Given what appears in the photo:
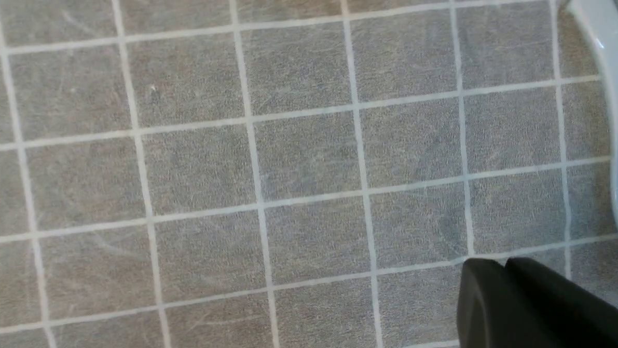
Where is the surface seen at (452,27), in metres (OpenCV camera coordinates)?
(0.065, -0.067, 0.212)

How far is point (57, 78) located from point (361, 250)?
6.00 inches

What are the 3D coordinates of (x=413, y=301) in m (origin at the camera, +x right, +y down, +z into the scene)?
(0.050, 0.061, 0.224)

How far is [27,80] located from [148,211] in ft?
0.24

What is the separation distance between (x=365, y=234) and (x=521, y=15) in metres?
0.12

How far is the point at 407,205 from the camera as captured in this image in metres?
0.22

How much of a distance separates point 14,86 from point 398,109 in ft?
0.54

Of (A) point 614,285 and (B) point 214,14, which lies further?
(A) point 614,285

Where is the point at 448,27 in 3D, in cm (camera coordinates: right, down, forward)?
(6.3, -6.6, 21.2)

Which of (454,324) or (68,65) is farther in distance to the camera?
(454,324)

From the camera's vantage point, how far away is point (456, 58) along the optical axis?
214 mm

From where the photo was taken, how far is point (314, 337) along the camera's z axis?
8.71 inches

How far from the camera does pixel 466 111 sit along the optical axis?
0.711 ft

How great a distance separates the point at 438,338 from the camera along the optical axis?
0.23m

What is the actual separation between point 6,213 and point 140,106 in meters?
0.07

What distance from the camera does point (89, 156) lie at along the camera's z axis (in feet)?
0.67

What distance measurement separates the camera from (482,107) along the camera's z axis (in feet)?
0.72

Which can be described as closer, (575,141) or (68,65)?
(68,65)

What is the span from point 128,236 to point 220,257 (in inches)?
1.61

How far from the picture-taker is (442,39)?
212mm

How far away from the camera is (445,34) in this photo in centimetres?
21.2
